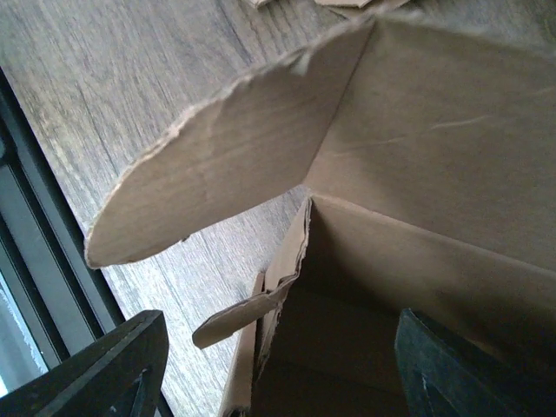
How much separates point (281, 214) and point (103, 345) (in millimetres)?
205

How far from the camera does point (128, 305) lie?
260 millimetres

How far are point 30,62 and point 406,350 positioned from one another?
1.105 feet

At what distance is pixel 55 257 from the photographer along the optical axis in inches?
10.22

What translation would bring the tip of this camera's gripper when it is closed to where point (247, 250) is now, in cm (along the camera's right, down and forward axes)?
(-2.5, -0.1, 17.2)

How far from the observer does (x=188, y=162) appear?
6.1 cm

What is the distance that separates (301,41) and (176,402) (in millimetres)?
306

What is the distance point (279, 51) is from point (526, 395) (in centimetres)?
28.3

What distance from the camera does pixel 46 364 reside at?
252 mm

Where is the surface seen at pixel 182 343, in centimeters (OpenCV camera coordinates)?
(-7.2, 10.4, 25.9)

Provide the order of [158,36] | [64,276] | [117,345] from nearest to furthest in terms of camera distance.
[117,345]
[64,276]
[158,36]

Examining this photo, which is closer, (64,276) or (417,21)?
(417,21)

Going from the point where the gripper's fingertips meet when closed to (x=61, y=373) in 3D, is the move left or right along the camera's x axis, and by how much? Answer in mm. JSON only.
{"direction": "left", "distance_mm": 41}

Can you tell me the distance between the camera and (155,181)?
0.062 meters

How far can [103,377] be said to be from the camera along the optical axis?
0.062 meters

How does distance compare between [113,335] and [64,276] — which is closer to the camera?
[113,335]

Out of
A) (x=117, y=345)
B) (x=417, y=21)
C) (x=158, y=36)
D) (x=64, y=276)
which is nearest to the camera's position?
(x=417, y=21)

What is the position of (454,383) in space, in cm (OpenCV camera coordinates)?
(3.4, 3.3, 6.4)

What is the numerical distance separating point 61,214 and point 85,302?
0.236 feet

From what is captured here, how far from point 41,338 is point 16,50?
230 millimetres

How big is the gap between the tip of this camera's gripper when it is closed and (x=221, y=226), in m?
0.180

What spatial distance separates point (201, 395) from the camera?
25.6 centimetres

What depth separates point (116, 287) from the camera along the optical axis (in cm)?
26.0

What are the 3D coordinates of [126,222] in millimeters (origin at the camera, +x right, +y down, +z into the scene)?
(-31, 3, 69)

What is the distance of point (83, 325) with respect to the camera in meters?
0.256

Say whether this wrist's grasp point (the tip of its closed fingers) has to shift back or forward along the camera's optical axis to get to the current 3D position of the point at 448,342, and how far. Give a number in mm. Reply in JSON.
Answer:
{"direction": "back", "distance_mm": 23}

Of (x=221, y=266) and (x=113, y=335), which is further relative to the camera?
(x=221, y=266)
